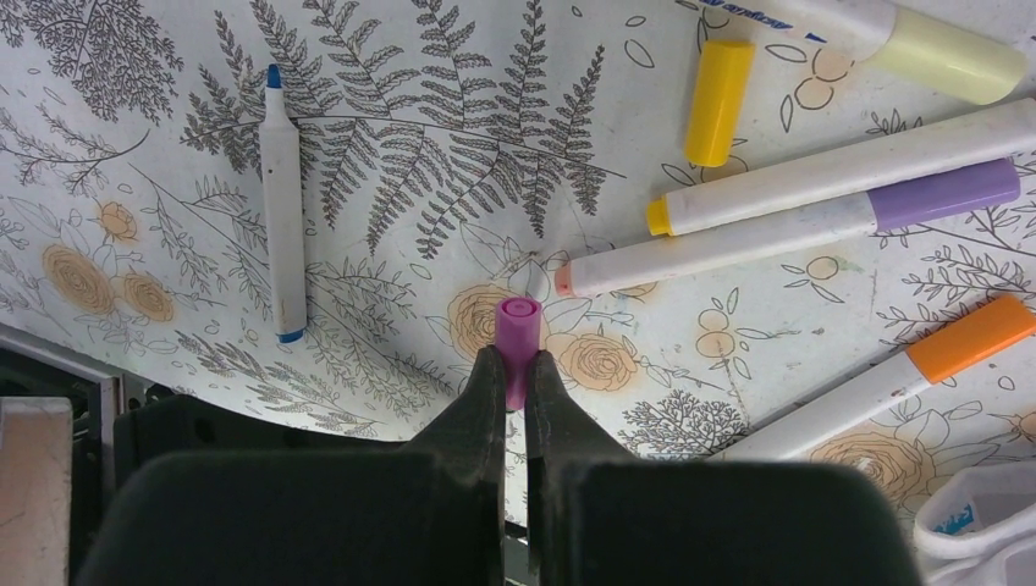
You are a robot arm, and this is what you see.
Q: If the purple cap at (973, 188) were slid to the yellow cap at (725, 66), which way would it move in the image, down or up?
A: up
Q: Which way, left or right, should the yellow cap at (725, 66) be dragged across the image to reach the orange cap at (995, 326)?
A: right
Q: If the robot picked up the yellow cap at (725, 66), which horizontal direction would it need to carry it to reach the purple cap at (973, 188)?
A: right
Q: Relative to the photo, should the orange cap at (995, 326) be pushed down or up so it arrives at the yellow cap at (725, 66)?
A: up
